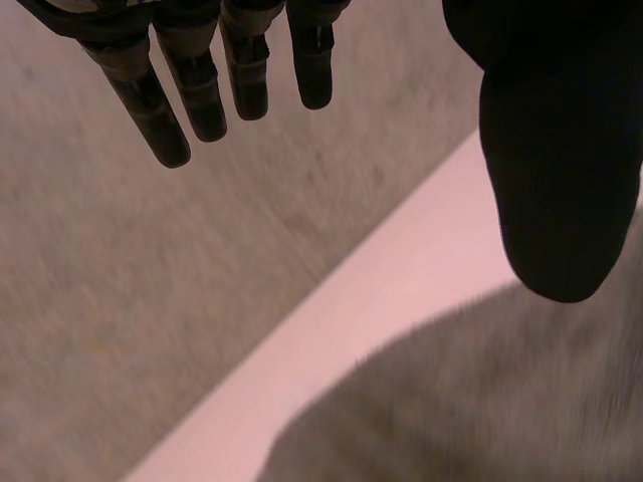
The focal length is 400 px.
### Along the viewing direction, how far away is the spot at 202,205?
Its depth is about 59.6 cm.

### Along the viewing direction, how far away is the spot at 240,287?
Its depth is about 61.9 cm.

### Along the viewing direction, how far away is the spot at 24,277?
Its depth is about 49.8 cm.

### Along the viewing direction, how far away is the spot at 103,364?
Its depth is about 53.4 cm.

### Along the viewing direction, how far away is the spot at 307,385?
Its depth is about 42.9 cm.

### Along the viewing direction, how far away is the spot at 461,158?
Its depth is about 74.0 cm.

